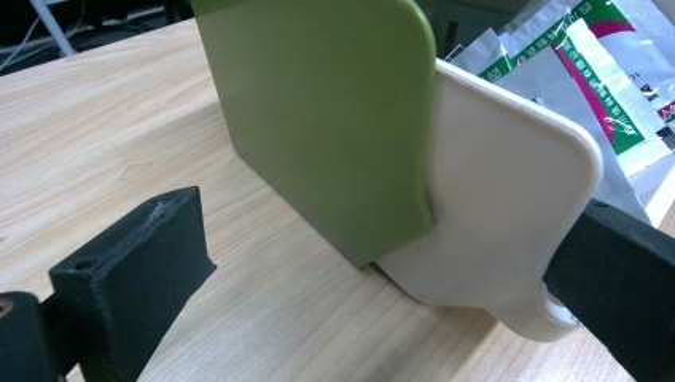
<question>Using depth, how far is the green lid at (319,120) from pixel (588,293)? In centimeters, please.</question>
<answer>Straight line: 9.4 centimeters.</answer>
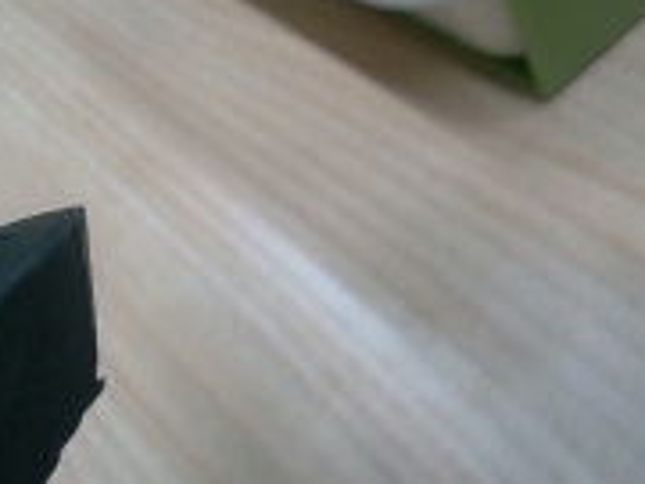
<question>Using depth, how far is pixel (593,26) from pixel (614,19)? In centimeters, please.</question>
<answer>Straight line: 1.0 centimeters.</answer>
